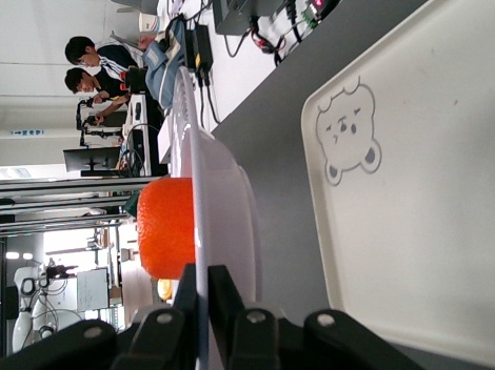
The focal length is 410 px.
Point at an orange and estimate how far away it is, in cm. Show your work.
Position in the image: (165, 222)
Opposite edges: (164, 178), (167, 277)
Apparent span = sqrt((167 - 164)**2 + (277 - 178)**2) = 99 px
Physical span ~ 5.0 cm
Distance from the camera = focal length * physical span / apparent span = 410 * 5.0 / 99 = 20.7 cm
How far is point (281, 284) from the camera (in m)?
0.606
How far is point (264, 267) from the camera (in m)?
0.660
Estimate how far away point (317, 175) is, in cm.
49.2
